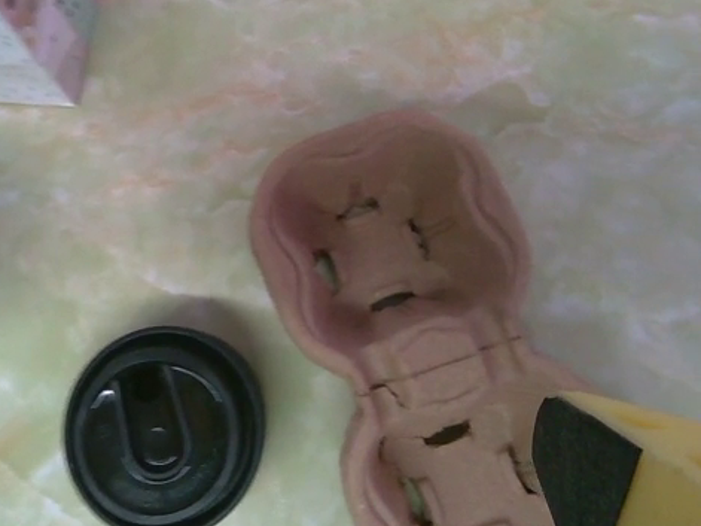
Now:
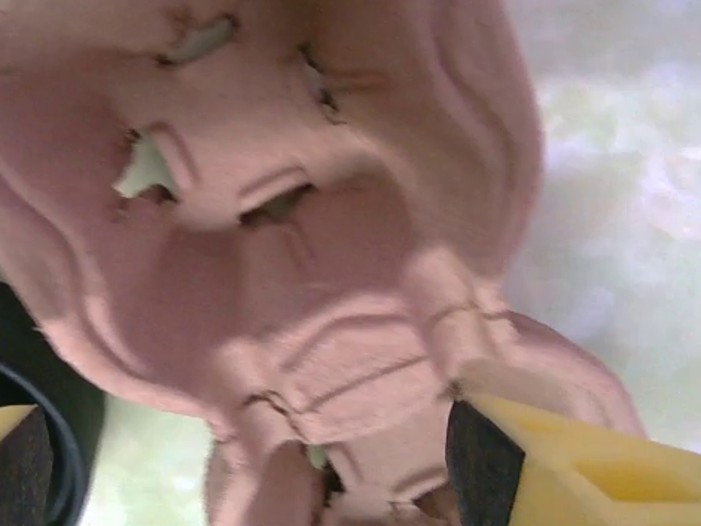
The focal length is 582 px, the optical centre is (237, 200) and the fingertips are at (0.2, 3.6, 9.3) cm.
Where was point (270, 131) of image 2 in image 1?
[391, 258]
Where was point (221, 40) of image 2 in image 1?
[368, 211]
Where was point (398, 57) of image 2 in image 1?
[457, 207]
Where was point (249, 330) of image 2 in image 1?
[379, 339]
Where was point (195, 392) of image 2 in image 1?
[349, 357]
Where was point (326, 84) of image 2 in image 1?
[422, 237]
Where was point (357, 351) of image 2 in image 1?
[440, 345]
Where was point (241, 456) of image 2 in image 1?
[371, 408]
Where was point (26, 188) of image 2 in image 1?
[286, 241]
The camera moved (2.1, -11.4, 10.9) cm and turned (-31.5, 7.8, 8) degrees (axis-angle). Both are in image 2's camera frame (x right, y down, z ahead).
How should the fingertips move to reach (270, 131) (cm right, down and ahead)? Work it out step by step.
In image 1: (391, 258)
Lens distortion: small
With the camera's turn undone = (391, 258) rotated by (31.5, -7.8, -8) degrees = (302, -97)
Shift in y = -97 - 131 = -228 px
Pixels from centre = -97 - 200 = -297 px
Depth = (focal length × move down - pixels from centre × move ahead) / shift = (582 × (-11.4) - (-297) × 10.9) / (-228) = (-6634.8 - (-3237.3)) / (-228) = -3397.5 / (-228) = 14.9 cm
Right of the camera = (x - centre x) × depth / focal length = (270 - 237) × 14.9 / 582 = 0.8 cm
Down from the camera = (y - centre y) × depth / focal length = (131 - 200) × 14.9 / 582 = -1.8 cm
Offset = (right, down, depth) - fingertips = (0.8, -1.8, 14.9) - (0.2, 3.6, 9.3) = (0.6, -5.4, 5.6) cm
Would the fingertips close on that exact spot? no
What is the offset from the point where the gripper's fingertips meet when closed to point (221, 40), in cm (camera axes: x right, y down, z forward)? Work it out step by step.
In image 1: (368, 211)
Lens distortion: small
With the camera's turn undone = (368, 211) rotated by (31.5, -7.8, -8) degrees = (275, -154)
Shift in y = -154 - 40 = -194 px
Pixels from centre = -154 - 200 = -354 px
Depth = (focal length × move down - pixels from centre × move ahead) / shift = (582 × (-11.4) - (-354) × 10.9) / (-194) = (-6634.8 - (-3858.6)) / (-194) = -2776.2 / (-194) = 14.3 cm
Right of the camera = (x - centre x) × depth / focal length = (221 - 237) × 14.3 / 582 = -0.4 cm
Down from the camera = (y - centre y) × depth / focal length = (40 - 200) × 14.3 / 582 = -3.9 cm
Offset = (right, down, depth) - fingertips = (-0.4, -3.9, 14.3) - (0.2, 3.6, 9.3) = (-0.6, -7.5, 5.0) cm
Would the fingertips close on that exact spot? no
